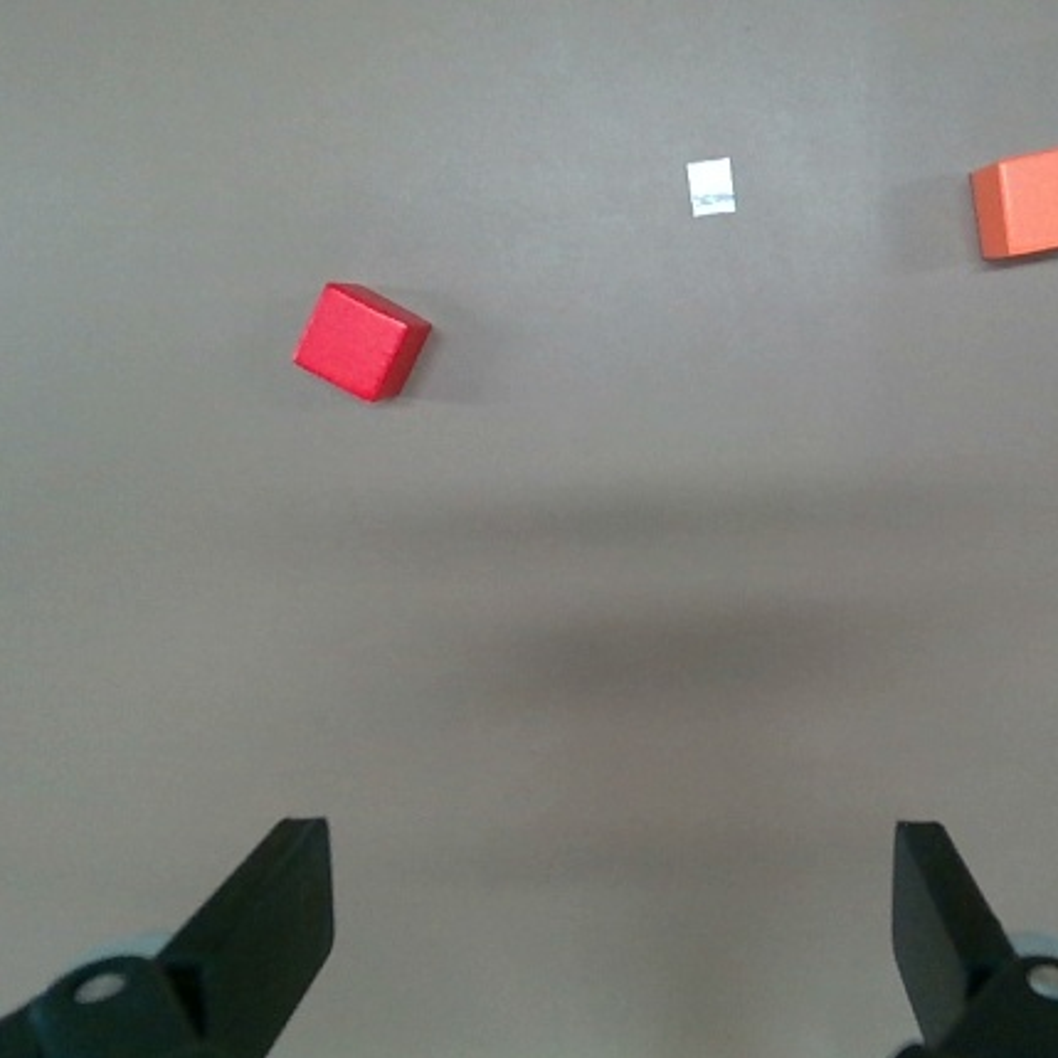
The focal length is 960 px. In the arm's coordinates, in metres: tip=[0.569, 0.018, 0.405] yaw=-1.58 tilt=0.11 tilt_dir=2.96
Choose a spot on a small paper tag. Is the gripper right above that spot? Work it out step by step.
Small paper tag: pixel (711, 186)
Spot straight below the gripper: (671, 448)
Gap right in the picture ≈ 0.026 m
Gap up in the picture ≈ 0.149 m
Picture right, in the arm's axes = (cos(yaw), sin(yaw)) = (cos(-1.58), sin(-1.58)) = (-0.009, -1.000)
Picture up, in the arm's axes = (-sin(yaw), cos(yaw)) = (1.000, -0.009)
Move = gap right × picture right + gap up × picture up = 0.026 × (-0.009, -1.000) + 0.149 × (1.000, -0.009) = (0.149, -0.027) m
Goal = tip + move = (0.569, 0.018) + (0.149, -0.027) = (0.718, -0.009) m
Distance to move = √(0.149² + (-0.027)²) = 0.151 m
Lined up (within 0.02 m)? 0.151 ≥ 0.02, so no
